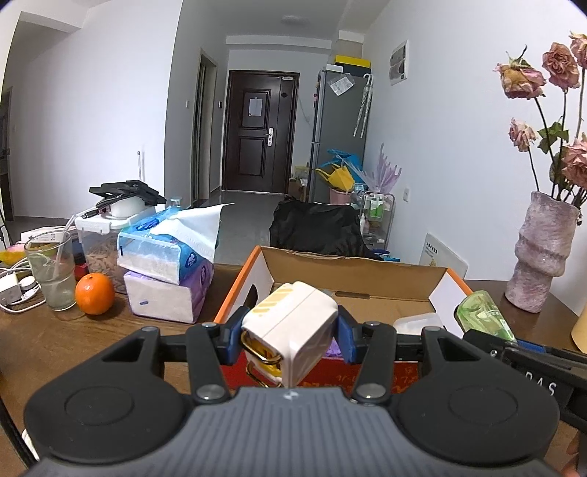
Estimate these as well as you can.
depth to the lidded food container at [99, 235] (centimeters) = 33.1
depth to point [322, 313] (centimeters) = 12.4
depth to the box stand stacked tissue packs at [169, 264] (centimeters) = 30.3
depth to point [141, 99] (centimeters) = 204.0
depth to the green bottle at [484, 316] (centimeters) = 15.8
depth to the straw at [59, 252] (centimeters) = 29.0
